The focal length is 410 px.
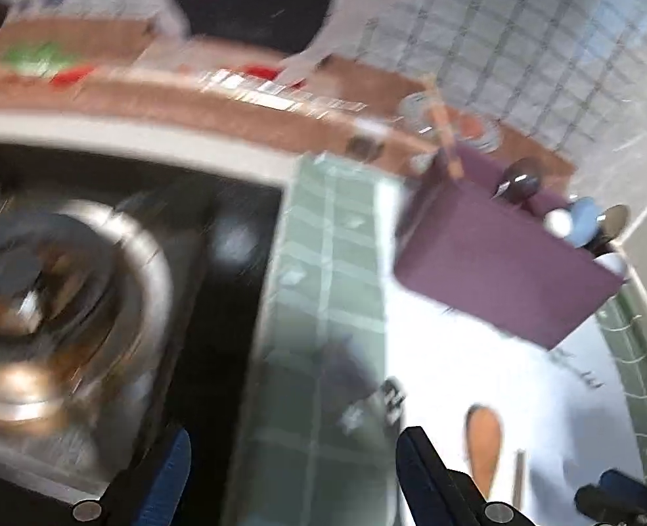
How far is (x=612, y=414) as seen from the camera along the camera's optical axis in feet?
0.991

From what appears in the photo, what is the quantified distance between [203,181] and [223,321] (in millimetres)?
149

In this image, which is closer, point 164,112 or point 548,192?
point 548,192

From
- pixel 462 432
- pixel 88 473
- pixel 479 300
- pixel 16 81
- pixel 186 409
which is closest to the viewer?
pixel 88 473

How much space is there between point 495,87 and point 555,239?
7.63 inches

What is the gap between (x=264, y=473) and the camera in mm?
179

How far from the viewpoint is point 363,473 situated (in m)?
0.199

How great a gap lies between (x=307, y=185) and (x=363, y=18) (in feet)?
0.568

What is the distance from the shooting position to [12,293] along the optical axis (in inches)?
6.51

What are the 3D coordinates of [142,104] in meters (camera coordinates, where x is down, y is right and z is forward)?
(-0.174, -0.184, 0.373)

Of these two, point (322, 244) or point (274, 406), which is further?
point (322, 244)

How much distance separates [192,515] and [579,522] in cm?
27.2

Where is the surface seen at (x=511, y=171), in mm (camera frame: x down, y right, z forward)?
(-80, 157, 308)

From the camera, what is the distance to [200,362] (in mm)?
212

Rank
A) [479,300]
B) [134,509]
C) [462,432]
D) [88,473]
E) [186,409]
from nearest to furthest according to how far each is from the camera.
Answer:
[134,509], [88,473], [186,409], [462,432], [479,300]

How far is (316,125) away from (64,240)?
10.59 inches

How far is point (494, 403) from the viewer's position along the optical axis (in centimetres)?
26.5

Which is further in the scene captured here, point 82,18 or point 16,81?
point 16,81

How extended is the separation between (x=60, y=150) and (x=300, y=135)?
0.239m

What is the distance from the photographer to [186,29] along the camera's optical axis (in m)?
0.333

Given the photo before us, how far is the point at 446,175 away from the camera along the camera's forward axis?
0.845 ft

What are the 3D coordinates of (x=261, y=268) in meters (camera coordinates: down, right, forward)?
(0.004, -0.043, 0.279)

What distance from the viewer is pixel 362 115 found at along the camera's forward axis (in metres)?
0.396
